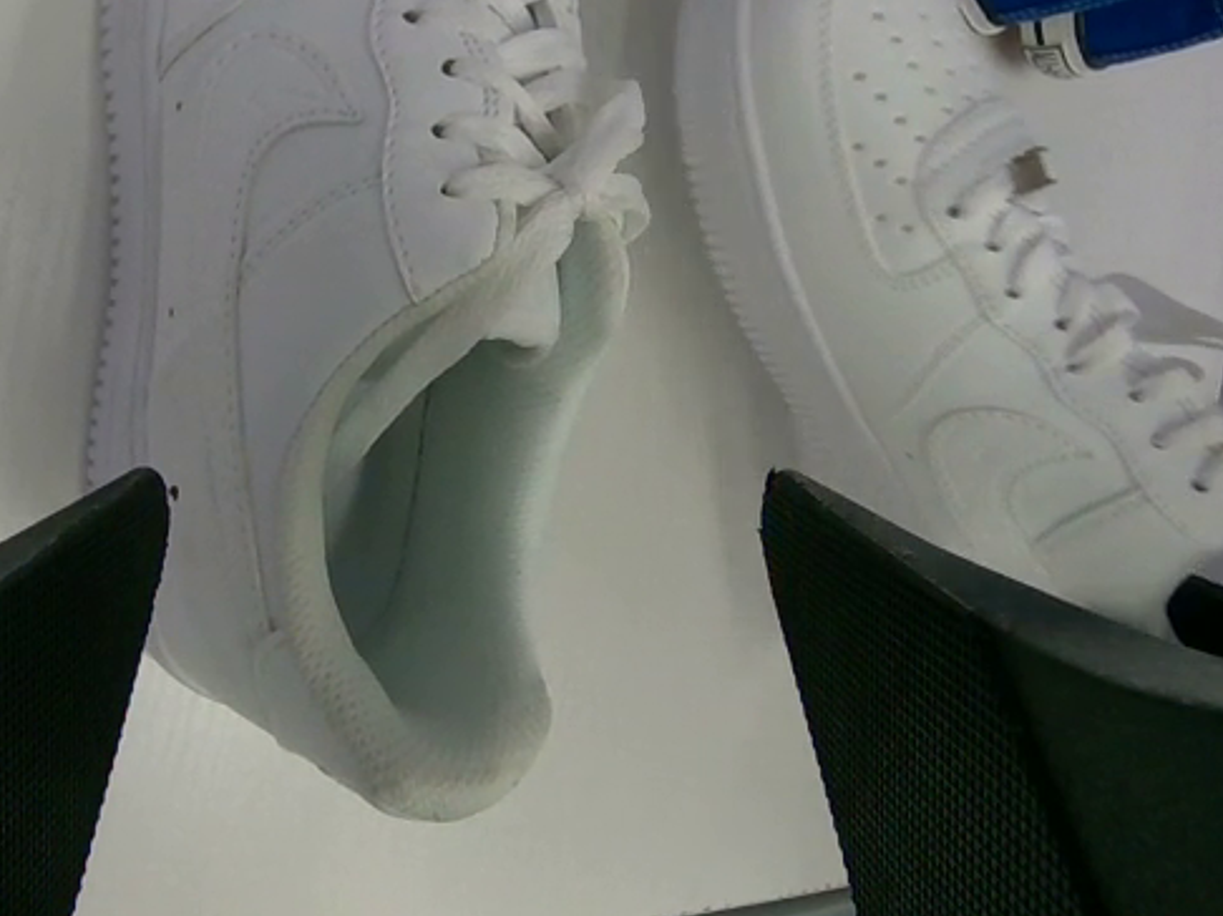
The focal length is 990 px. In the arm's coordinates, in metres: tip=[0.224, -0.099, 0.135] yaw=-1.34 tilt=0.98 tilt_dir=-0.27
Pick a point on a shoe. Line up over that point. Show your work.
Shoe: at (376, 222)
Where the gripper would land: (331, 466)
Offset right in the image ~ -0.001 m
Offset up in the image ~ 0.043 m
Image right, in the arm's axes = (cos(yaw), sin(yaw)) = (cos(-1.34), sin(-1.34)) = (0.229, -0.973)
Image up, in the arm's axes = (-sin(yaw), cos(yaw)) = (0.973, 0.229)
Move = offset right * image right + offset up * image up = -0.001 * (0.229, -0.973) + 0.043 * (0.973, 0.229) = (0.042, 0.011) m
Goal = tip + move = (0.224, -0.099) + (0.042, 0.011) = (0.266, -0.088) m
Distance to move = sqrt(0.042**2 + 0.011**2) = 0.043 m
Lined up already (within 0.02 m)? 0.043 >= 0.02, so no
